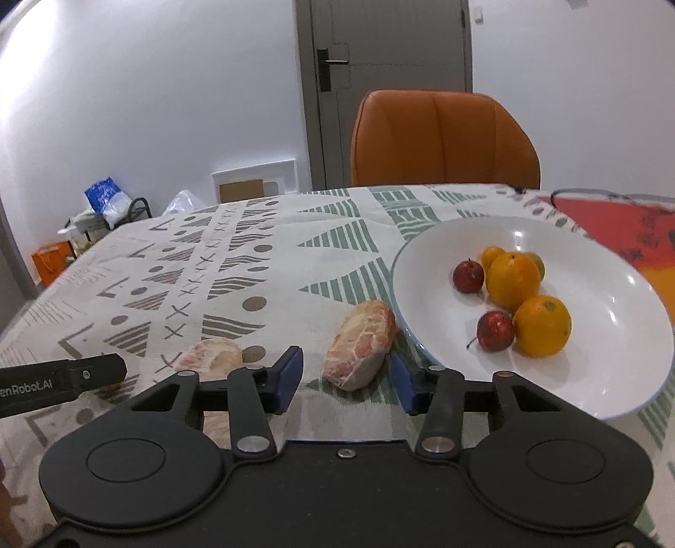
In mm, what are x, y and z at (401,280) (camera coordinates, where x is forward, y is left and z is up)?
(191, -34, -2)

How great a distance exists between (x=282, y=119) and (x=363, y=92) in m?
0.429

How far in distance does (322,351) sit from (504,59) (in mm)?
1474

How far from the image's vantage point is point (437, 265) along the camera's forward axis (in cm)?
22.6

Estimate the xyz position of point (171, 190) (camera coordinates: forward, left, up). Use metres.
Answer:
(1.549, 1.002, 0.502)

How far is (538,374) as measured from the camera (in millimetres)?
155

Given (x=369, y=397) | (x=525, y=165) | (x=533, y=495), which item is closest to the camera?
(x=533, y=495)

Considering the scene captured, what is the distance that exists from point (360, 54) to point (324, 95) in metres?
0.288

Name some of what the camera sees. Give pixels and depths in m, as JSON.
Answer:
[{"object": "grey door", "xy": [380, 63], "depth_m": 1.298}, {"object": "red mat", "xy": [611, 228], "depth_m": 0.333}, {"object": "white bowl", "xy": [590, 380], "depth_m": 0.142}, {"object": "orange chair", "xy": [443, 139], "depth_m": 0.676}]

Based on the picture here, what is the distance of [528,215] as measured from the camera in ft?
1.113

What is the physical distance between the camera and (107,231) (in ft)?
4.911

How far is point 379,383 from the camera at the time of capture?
169 mm

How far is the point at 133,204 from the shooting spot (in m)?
1.432

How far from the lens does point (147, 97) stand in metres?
1.243

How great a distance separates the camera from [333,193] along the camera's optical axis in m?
0.441

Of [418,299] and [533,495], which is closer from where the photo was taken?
[533,495]

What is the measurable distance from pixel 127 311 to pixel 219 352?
0.126 m

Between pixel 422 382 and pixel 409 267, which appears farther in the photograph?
pixel 409 267
